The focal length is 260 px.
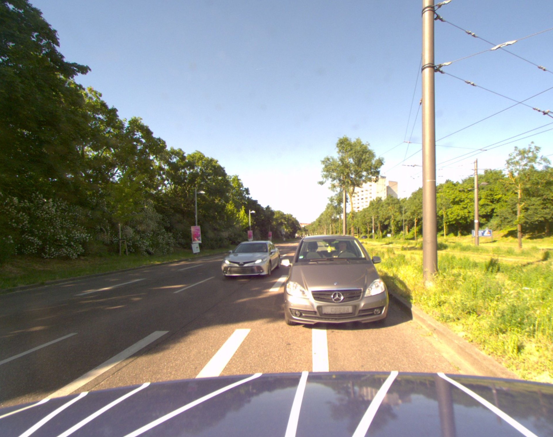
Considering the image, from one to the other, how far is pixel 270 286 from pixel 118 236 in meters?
15.5

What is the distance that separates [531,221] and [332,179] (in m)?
30.1

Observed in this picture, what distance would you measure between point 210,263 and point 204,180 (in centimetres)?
1355

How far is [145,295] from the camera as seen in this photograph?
28.2ft

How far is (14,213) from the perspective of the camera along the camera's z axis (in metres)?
15.2

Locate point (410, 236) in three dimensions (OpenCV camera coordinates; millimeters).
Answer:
(36225, 4727, 66847)

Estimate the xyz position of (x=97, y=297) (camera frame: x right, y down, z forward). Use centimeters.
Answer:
(-546, 249, 869)

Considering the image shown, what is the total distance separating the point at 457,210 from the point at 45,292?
2036 inches

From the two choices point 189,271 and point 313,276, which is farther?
point 189,271

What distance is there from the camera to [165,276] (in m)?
12.9

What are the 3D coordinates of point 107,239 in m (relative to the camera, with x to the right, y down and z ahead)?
(-12.29, 1.67, 21.03)

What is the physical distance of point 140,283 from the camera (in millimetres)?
11221

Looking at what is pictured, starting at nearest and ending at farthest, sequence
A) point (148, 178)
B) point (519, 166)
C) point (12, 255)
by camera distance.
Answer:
1. point (12, 255)
2. point (519, 166)
3. point (148, 178)

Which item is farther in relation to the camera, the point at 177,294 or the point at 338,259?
the point at 177,294

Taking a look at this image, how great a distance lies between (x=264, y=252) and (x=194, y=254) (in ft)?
49.9

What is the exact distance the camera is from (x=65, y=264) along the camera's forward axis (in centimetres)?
1586

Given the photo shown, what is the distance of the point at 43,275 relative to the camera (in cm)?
1346

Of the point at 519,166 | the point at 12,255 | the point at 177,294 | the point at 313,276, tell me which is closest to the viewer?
the point at 313,276

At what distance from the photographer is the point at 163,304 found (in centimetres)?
733

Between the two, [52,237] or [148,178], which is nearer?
[52,237]

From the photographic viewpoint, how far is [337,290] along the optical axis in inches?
157

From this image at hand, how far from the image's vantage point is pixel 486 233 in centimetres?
3518

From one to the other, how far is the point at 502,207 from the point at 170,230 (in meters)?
50.1
